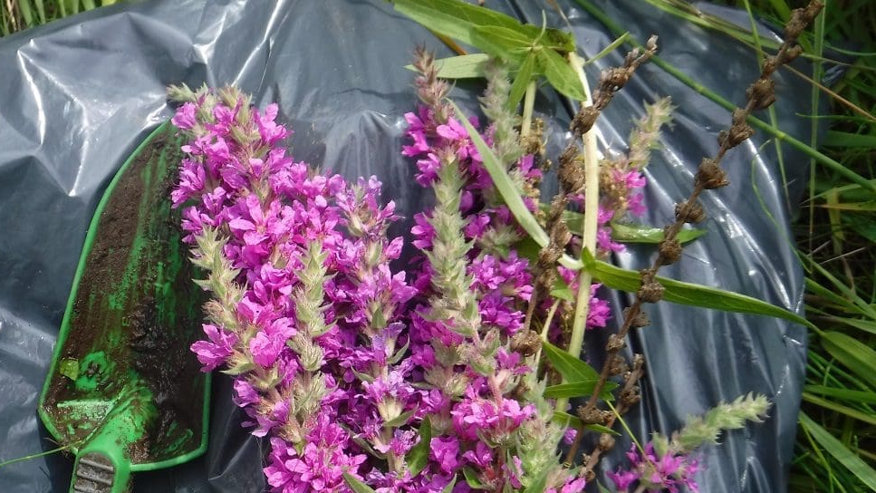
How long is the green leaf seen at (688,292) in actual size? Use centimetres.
10.2
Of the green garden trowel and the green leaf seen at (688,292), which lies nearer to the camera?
green leaf
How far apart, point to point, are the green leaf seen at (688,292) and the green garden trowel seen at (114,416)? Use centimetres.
29.7
